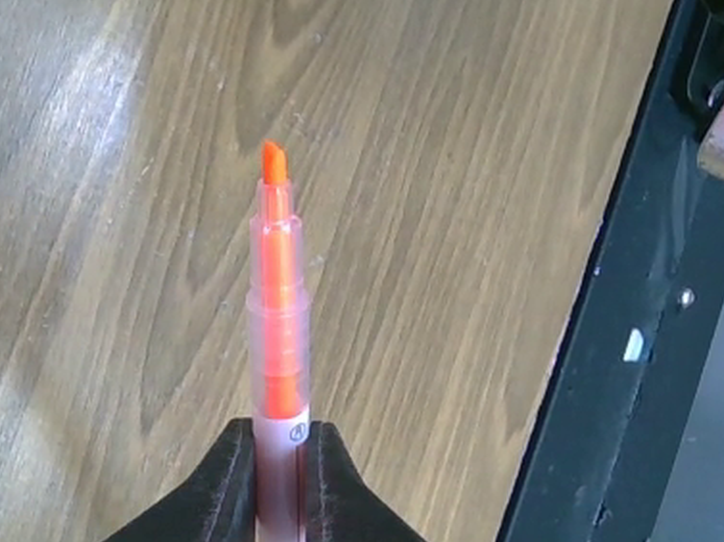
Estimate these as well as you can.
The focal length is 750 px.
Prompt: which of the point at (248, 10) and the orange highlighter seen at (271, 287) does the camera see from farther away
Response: the point at (248, 10)

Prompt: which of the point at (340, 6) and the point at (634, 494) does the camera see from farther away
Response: the point at (634, 494)

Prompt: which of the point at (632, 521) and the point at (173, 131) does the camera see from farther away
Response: the point at (632, 521)

